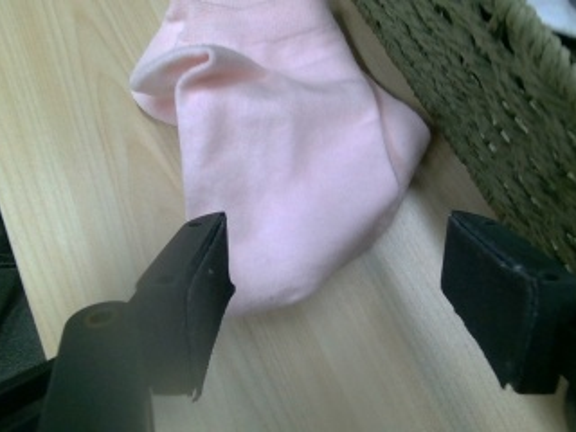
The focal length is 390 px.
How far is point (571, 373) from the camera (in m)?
0.067
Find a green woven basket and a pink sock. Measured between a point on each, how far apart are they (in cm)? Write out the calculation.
Green woven basket: pixel (567, 150), depth ≈ 10.3 cm
Pink sock: pixel (303, 143), depth ≈ 15.0 cm
Gap across the image ≈ 7.1 cm
Depth gap = 15.0 − 10.3 = 4.7 cm
Distance = √(gap across the image² + depth gap²) = √(7.1² + 4.7²) = 8.5 cm
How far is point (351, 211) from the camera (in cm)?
14.4
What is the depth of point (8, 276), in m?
0.283
